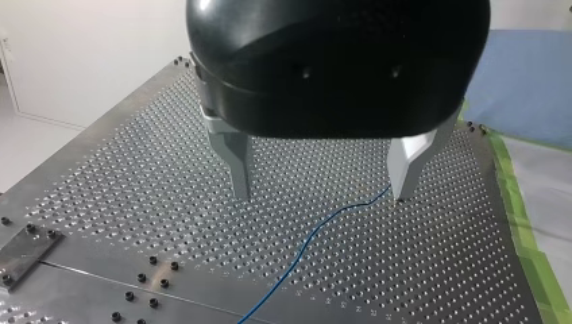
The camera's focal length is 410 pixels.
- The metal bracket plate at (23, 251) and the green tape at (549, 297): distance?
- Roughly 28.6 in.
